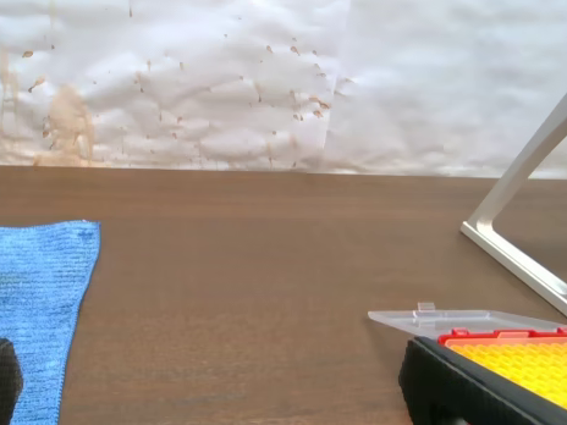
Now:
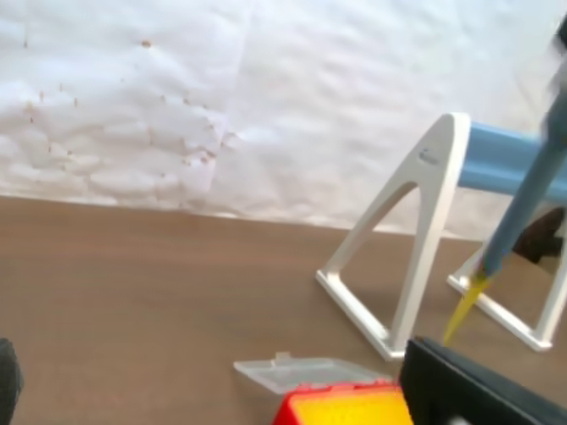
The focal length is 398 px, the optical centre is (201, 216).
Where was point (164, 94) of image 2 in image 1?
[269, 44]
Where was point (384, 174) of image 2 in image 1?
[544, 106]
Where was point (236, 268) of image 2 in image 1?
[363, 223]
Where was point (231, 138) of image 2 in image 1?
[346, 85]
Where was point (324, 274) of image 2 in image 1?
[472, 225]
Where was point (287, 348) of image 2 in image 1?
[432, 300]
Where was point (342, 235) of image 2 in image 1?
[488, 183]
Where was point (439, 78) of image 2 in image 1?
out of view
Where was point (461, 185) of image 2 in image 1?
out of view
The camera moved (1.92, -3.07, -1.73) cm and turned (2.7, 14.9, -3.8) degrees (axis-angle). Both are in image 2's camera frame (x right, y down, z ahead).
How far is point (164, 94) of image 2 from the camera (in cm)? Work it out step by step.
In image 1: (269, 44)
Lens distortion: small
Without the rotation = (269, 44) rotated by (-2.7, -14.9, 3.8) degrees = (175, 69)
Parallax in y = 69 - 94 = -25 px
Pixels from centre = 69 - 216 = -147 px
Depth = (focal length * move down - pixels from centre * move ahead) / parallax = (398 * (-3.07) - (-147) * (-1.73)) / (-25) = (-1221.86 - 254.31) / (-25) = -1476.17 / (-25) = 59.0 cm
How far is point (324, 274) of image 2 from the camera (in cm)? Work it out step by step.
In image 1: (472, 225)
Lens distortion: small
Without the rotation = (472, 225) rotated by (-2.7, -14.9, 3.8) degrees = (340, 254)
Parallax in y = 254 - 274 = -20 px
Pixels from centre = 254 - 216 = 38 px
Depth = (focal length * move down - pixels from centre * move ahead) / parallax = (398 * (-3.07) - 38 * (-1.73)) / (-20) = (-1221.86 - (-65.74)) / (-20) = -1156.12 / (-20) = 57.8 cm
